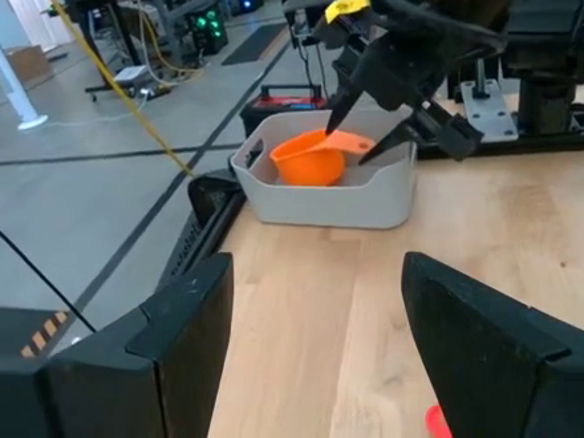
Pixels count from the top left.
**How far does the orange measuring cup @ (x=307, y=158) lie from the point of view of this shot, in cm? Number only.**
49

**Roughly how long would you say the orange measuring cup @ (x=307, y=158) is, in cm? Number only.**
10

